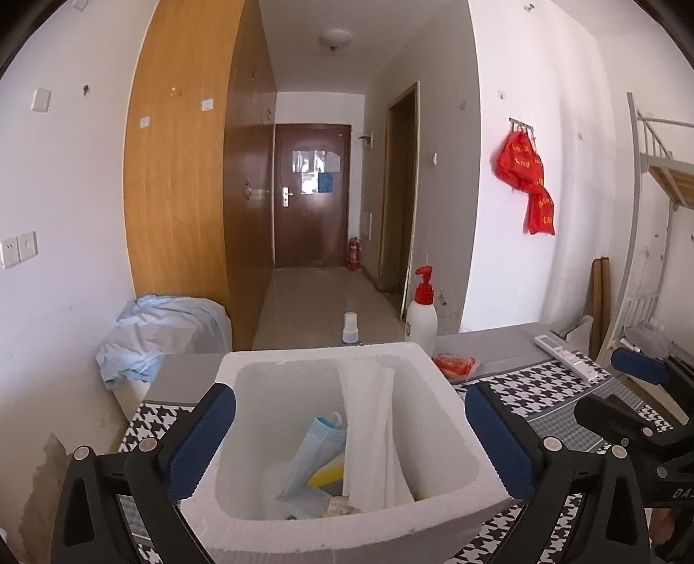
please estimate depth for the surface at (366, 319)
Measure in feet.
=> 8
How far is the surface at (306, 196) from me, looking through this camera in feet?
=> 12
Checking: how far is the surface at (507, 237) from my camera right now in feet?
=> 4
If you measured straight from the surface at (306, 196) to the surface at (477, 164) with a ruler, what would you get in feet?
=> 9
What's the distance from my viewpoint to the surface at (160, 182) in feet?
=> 4
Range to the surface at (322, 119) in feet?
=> 11
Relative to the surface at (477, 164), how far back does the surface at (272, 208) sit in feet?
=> 8
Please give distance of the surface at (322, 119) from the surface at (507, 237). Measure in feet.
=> 10
